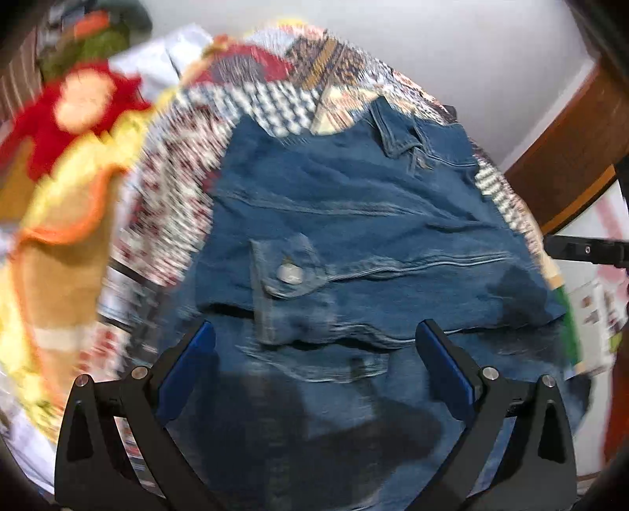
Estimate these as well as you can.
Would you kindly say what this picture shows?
A rumpled blue garment with a buttoned pocket lies on a patterned patchwork cloth, with a dark two-fingered gripper in front of it.
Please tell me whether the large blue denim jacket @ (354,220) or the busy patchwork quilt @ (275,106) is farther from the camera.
the busy patchwork quilt
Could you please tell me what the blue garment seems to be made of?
Blue denim
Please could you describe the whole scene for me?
A crumpled blue garment with visible stitching and a metal button rests on a multicoloured patchwork cloth, with the two dark fingers of a gripper reaching in from the bottom. To the left are bright yellow, orange and red fabric items. Behind the cloth is a pale wall, with a brown wooden surface to the right.
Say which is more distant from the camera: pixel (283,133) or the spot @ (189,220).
pixel (283,133)
